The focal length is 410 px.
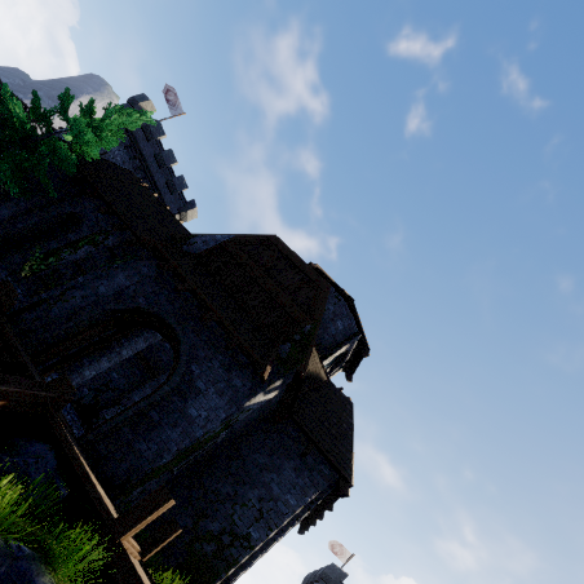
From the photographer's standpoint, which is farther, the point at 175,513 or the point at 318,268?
the point at 318,268

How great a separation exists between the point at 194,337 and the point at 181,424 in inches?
107

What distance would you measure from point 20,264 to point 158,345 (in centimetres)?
760

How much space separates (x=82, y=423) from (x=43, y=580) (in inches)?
580

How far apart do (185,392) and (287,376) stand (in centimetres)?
294

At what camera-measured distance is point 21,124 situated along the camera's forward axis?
16179mm

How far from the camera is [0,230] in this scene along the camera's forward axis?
17295 millimetres

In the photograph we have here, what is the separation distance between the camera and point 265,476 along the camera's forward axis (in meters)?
12.8

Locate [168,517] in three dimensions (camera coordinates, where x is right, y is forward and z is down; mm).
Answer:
(-3689, 11516, 6651)

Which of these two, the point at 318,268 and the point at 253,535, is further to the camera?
the point at 318,268

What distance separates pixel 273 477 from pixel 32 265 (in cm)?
1256

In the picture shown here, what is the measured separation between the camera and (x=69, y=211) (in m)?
18.5

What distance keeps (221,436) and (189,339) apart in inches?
120

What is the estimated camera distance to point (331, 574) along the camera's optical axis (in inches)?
1498

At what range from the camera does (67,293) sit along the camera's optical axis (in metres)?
12.3

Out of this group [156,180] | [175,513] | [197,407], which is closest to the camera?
[197,407]

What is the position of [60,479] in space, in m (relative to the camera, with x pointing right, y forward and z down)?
(-4.50, 7.39, 3.61)

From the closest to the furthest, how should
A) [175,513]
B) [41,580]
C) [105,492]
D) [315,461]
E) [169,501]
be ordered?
[41,580] < [169,501] < [105,492] < [175,513] < [315,461]

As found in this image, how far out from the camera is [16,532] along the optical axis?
16.1 ft

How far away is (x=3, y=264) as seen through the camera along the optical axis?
16192 millimetres

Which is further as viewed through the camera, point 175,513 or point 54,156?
point 54,156

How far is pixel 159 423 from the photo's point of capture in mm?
10252

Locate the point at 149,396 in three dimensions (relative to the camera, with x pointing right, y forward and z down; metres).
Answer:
(-3.92, 10.77, 2.82)
